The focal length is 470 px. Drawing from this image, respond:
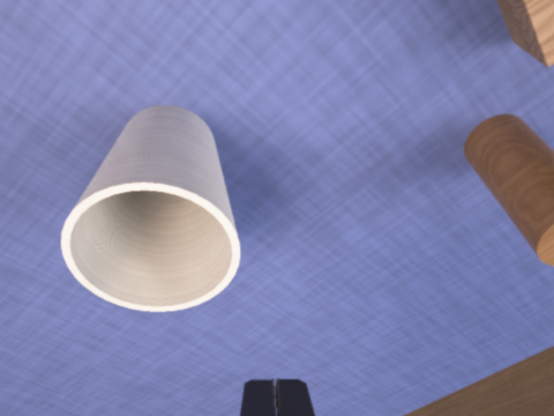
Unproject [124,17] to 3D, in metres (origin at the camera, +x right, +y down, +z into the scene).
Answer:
(-0.064, -0.079, 0.196)

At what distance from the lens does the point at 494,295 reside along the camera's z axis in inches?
13.07

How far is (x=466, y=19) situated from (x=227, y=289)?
0.199m

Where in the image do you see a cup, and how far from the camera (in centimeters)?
[155, 227], 22.3 centimeters

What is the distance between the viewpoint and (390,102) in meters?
0.233

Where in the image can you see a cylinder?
(540,192)

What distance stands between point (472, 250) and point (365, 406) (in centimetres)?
19.0

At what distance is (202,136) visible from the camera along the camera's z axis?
0.209 m

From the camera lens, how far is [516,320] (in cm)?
35.3

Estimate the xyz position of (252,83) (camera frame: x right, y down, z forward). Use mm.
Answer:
(-12, -57, 220)

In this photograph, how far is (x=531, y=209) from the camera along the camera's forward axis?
200 mm

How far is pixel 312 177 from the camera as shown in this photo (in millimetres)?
256

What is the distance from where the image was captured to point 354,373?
379mm

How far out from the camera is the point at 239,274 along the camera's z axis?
0.297m
